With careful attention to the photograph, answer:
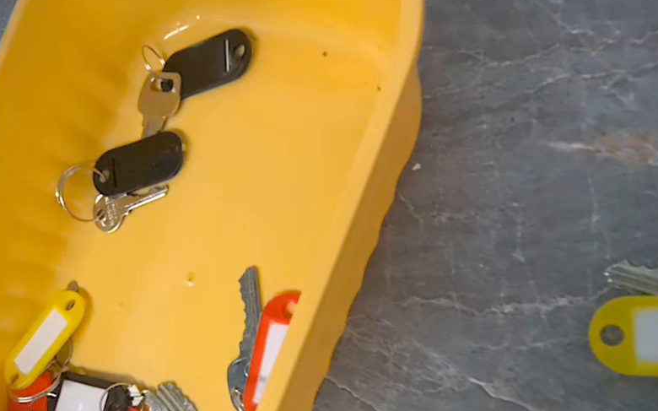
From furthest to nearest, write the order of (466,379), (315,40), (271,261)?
(315,40)
(271,261)
(466,379)

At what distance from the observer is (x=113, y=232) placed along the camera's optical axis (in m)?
0.25

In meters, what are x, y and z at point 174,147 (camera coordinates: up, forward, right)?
(0.023, 0.250, -0.070)

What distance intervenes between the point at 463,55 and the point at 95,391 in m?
0.19

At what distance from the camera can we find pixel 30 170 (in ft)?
0.77

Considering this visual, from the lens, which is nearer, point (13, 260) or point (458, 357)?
point (458, 357)

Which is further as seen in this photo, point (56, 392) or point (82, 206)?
point (82, 206)

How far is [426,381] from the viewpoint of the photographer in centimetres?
19.4

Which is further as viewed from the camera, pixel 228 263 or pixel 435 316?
pixel 228 263

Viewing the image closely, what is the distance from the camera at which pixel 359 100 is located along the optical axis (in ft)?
0.76

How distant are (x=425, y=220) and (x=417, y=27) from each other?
6.9 cm

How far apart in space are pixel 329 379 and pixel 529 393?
0.07 metres

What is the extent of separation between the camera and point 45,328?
0.786 feet

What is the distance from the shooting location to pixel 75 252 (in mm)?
255

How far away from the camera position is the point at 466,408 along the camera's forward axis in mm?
188

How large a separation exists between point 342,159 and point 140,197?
0.311 feet

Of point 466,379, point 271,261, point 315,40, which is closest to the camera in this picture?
point 466,379

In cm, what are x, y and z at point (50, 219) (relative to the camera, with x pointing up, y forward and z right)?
(-0.6, 24.6, -12.8)

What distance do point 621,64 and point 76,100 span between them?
21.1 centimetres

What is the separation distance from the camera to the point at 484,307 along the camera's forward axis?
195 millimetres

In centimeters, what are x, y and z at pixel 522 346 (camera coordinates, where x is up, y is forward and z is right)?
(-4.3, 18.8, 6.1)

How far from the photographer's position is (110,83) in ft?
0.85

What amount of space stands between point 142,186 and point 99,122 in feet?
0.12
